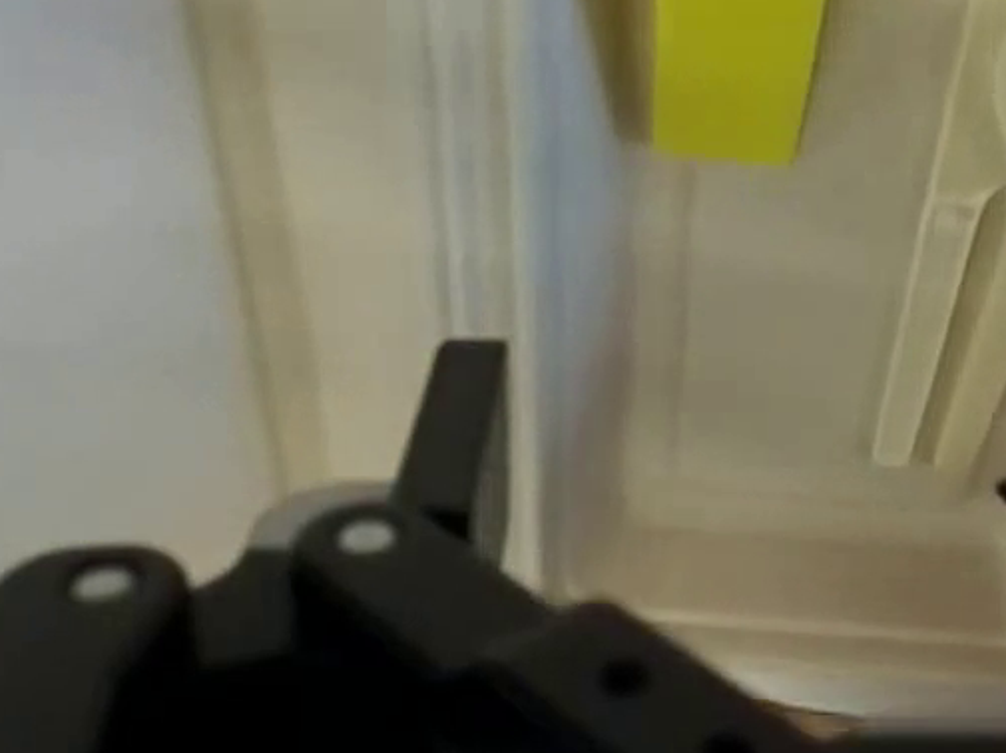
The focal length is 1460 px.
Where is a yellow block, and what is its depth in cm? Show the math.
Pixel: (740, 38)
Endpoints: (651, 6), (823, 22)
Size in the image = sqrt((823 - 651)^2 + (22 - 6)^2) = 173 px
True size: about 3.1 cm
Distance = focal length * true size / size in the image = 1460 * 3.1 / 173 = 26.2 cm
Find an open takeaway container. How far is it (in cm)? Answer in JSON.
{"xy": [748, 357], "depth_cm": 34.8}
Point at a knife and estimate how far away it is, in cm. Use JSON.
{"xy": [967, 168], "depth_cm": 29.6}
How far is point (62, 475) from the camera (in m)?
0.305
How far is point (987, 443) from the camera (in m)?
0.355
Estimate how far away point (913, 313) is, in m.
0.325
